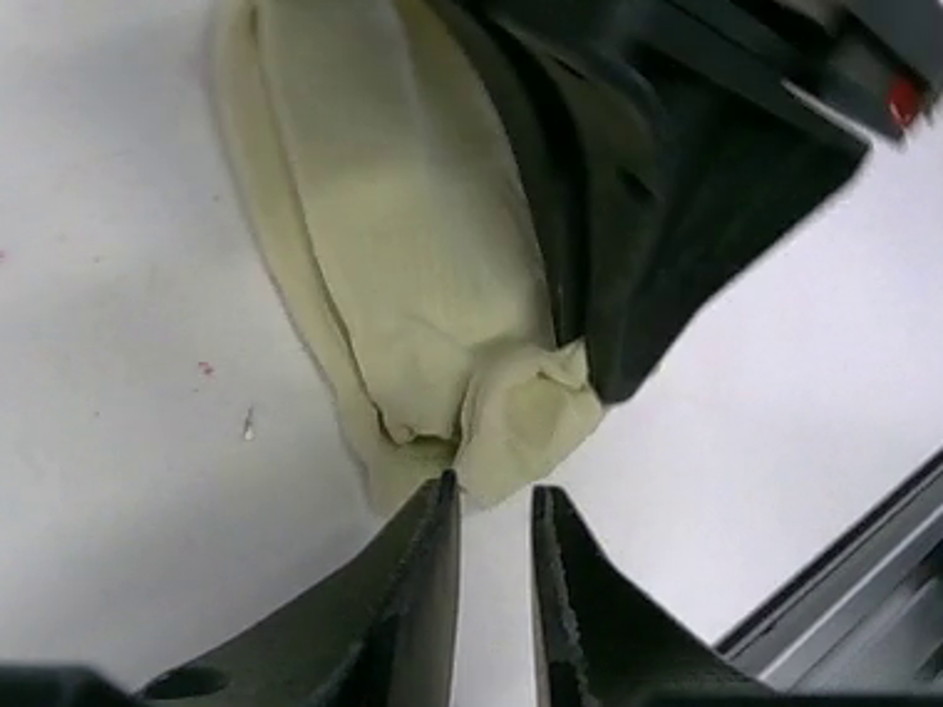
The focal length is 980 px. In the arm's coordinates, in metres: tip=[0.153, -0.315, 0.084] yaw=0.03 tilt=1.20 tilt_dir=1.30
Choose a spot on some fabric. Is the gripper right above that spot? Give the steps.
Fabric: at (368, 147)
Going straight down, the gripper lands at: (299, 529)
Offset right in the image ≈ 0.002 m
Offset up in the image ≈ 0.082 m
Image right, in the arm's axes = (cos(yaw), sin(yaw)) = (cos(0.03), sin(0.03)) = (1.000, 0.030)
Image up, in the arm's axes = (-sin(yaw), cos(yaw)) = (-0.030, 1.000)
Move = offset right × image right + offset up × image up = 0.002 × (1.000, 0.030) + 0.082 × (-0.030, 1.000) = (0.000, 0.082) m
New position = tip + move = (0.153, -0.315) + (0.000, 0.082) = (0.153, -0.233) m
Distance to move = √(0.000² + 0.082²) = 0.082 m
Lined up (within 0.02 m)? 0.082 ≥ 0.02, so no
